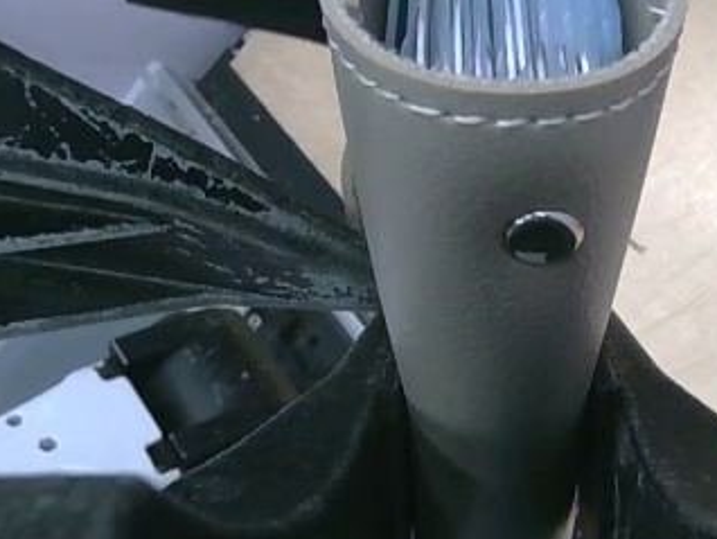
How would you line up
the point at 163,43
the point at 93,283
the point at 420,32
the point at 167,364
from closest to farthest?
the point at 420,32 → the point at 93,283 → the point at 167,364 → the point at 163,43

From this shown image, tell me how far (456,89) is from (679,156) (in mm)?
378

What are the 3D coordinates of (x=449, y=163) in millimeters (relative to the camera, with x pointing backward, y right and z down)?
(-69, 7, -8)

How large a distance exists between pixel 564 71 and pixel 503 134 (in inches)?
0.56

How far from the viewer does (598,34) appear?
3.06 inches

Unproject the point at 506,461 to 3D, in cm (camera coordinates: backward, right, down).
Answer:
(-10.5, 1.8, 2.3)

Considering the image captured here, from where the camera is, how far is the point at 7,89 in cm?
9.9

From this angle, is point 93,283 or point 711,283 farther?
point 711,283

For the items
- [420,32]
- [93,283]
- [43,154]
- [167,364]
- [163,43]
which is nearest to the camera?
[420,32]

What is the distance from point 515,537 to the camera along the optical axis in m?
0.12

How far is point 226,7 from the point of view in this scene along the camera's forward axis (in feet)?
0.51

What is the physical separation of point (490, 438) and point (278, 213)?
4.1cm

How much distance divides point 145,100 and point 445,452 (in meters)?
0.57

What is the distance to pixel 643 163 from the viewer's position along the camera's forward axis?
0.247 feet

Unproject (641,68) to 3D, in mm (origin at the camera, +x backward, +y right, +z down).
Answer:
(-65, 22, -15)

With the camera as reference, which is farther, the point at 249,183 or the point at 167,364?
the point at 167,364

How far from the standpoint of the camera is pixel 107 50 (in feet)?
2.01

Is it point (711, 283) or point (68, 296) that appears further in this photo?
point (711, 283)

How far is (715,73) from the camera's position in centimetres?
40.3

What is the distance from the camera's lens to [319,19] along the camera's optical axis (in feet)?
0.49

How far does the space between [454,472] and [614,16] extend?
58 mm

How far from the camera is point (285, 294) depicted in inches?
5.28

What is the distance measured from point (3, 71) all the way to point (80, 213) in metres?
0.03
